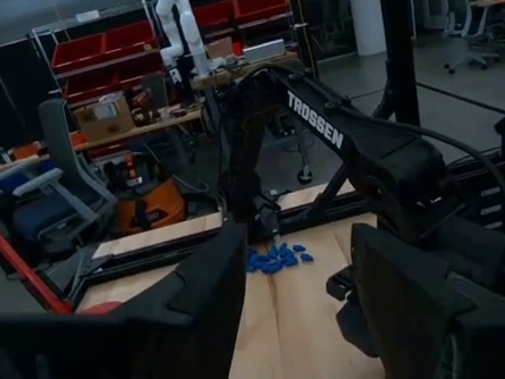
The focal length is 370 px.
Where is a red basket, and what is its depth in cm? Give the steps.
Location: (78, 53)
Opposite edges: (53, 60), (102, 47)
Size in pixels = √((102 − 53)² + (60 − 47)²) = 51 px
Physical size ≈ 55.5 cm
Depth = focal length × physical size ÷ size in pixels = 370 × 55.5 ÷ 51 = 402.6 cm
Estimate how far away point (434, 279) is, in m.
0.070
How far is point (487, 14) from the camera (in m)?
4.813
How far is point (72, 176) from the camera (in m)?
2.207
